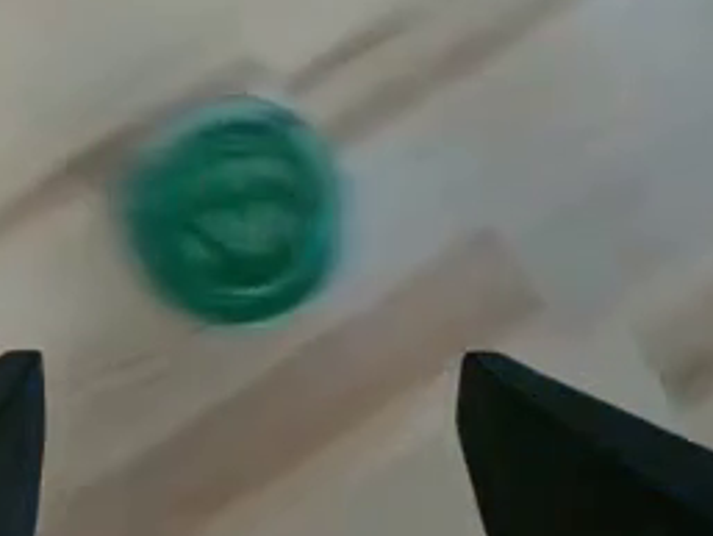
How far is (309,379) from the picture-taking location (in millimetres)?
288

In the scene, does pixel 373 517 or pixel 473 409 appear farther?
pixel 373 517

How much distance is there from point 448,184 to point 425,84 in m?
0.03

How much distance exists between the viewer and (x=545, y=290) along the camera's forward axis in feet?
1.01

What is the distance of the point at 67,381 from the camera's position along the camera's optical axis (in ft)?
0.88

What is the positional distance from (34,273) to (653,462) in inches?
8.71

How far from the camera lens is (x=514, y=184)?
305mm

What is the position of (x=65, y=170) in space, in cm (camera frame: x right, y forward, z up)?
(-9.0, 26.7, 3.0)

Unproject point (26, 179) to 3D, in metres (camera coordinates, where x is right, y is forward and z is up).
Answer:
(-0.101, 0.264, 0.027)

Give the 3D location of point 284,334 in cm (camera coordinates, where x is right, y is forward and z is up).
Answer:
(-2.3, 28.6, -2.1)

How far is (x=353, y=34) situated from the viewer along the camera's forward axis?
28.9cm

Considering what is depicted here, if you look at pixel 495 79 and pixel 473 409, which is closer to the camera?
pixel 473 409

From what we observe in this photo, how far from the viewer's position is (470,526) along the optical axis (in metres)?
0.30

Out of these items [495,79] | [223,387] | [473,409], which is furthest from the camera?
[495,79]

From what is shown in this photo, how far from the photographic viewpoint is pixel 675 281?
0.32 meters

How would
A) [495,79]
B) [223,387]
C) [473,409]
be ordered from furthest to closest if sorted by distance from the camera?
[495,79], [223,387], [473,409]

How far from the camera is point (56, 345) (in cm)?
26.8

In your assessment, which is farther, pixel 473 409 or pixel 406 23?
pixel 406 23

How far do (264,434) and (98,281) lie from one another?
0.07 meters

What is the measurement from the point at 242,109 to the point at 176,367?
0.08 metres

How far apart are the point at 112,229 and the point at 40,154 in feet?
0.11

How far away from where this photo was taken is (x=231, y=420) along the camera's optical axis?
0.927ft

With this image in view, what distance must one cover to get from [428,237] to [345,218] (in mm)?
28
